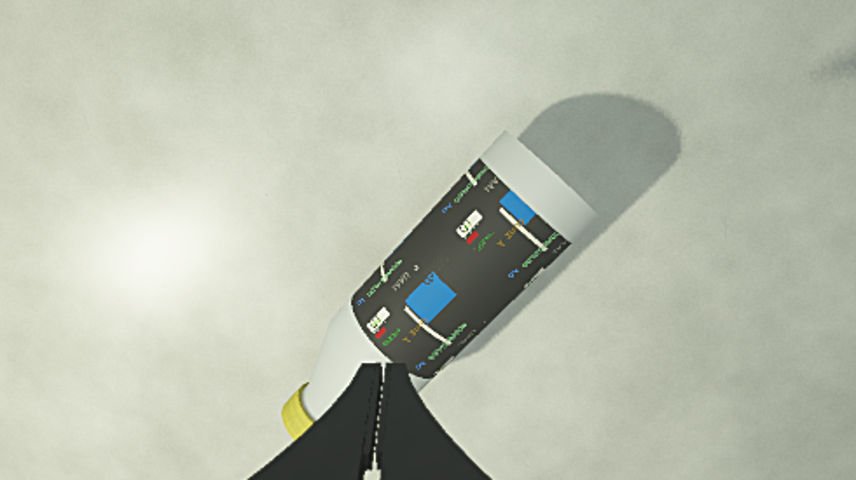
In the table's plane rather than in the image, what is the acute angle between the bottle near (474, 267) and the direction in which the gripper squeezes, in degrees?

Around 47 degrees.

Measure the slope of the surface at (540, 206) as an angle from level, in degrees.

Around 1 degree.

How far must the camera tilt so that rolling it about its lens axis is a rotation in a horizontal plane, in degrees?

Around 15 degrees.

